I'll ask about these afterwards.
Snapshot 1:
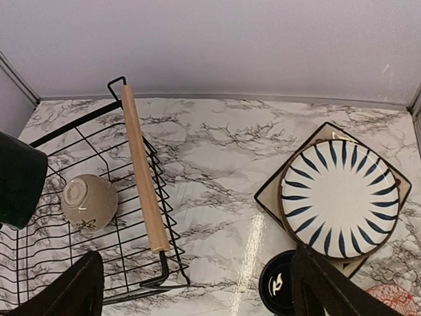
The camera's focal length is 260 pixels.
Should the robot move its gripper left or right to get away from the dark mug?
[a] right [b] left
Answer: [a] right
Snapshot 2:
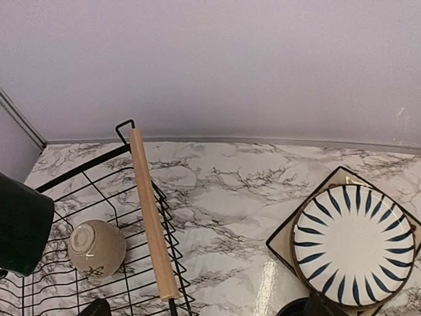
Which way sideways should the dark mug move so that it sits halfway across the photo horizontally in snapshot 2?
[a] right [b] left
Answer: [a] right
